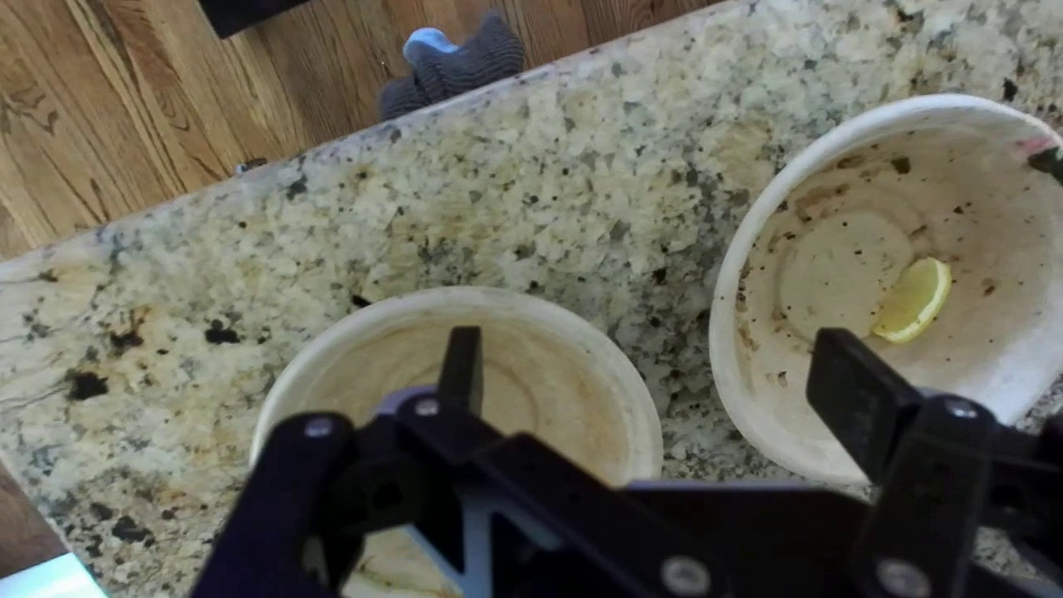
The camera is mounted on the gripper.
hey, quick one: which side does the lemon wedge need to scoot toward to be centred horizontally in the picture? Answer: left
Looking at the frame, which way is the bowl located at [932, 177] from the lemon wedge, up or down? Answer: up
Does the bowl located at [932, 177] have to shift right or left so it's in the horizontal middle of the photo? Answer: left
